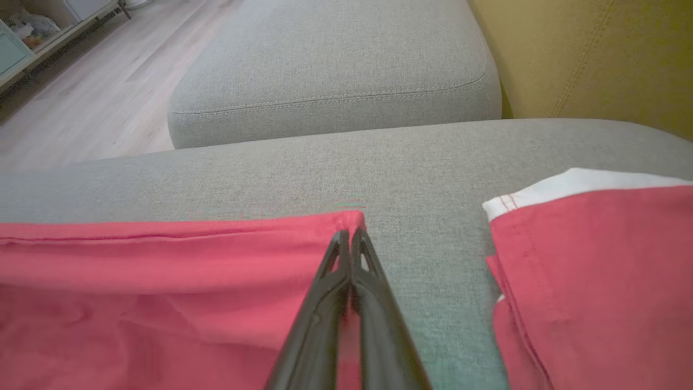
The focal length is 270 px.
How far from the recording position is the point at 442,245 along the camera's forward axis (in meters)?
0.175

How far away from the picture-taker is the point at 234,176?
25.3 centimetres

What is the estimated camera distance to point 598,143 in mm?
228

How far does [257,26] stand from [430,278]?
1.849 feet

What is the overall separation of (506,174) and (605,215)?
0.293 feet

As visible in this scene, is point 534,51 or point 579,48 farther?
point 534,51

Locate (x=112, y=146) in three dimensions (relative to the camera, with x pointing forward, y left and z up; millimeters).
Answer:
(1044, 946, 282)

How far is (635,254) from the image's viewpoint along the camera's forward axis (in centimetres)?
11.6

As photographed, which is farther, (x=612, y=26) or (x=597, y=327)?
(x=612, y=26)

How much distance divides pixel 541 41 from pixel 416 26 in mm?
180

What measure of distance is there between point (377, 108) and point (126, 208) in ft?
1.030

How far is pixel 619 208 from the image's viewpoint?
0.127m

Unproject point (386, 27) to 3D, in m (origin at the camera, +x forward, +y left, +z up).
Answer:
(0.416, -0.062, 0.299)

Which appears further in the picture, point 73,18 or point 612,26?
point 73,18

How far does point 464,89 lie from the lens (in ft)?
1.175

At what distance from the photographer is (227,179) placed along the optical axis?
0.821 ft

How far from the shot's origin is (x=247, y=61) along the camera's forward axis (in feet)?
1.411

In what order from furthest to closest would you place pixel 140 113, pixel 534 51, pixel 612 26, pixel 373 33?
pixel 140 113 > pixel 373 33 > pixel 534 51 > pixel 612 26

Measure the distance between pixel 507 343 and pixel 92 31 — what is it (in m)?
3.426

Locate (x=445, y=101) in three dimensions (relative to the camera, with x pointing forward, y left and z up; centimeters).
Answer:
(36.0, -13.5, 15.7)

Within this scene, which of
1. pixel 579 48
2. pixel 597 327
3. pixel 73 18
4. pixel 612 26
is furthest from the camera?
pixel 73 18

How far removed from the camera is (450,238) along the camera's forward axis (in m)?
0.178

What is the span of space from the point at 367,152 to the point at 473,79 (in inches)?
8.87
